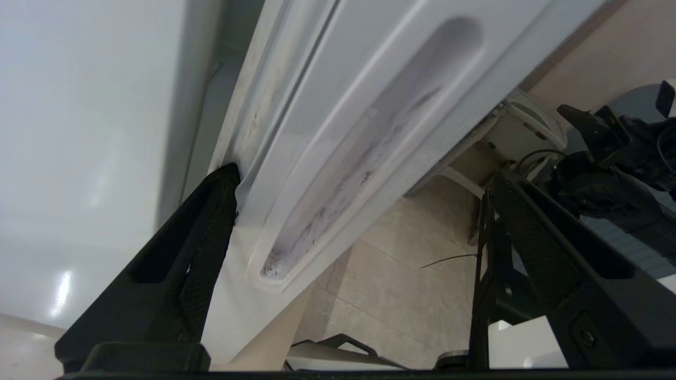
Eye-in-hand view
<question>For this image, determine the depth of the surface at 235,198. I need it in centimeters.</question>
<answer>It's 12.7 cm away.</answer>
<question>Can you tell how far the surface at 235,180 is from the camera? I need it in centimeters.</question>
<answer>Maybe 12.4 cm.</answer>
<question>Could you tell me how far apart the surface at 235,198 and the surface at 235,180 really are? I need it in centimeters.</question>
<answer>Straight line: 0.7 cm.</answer>
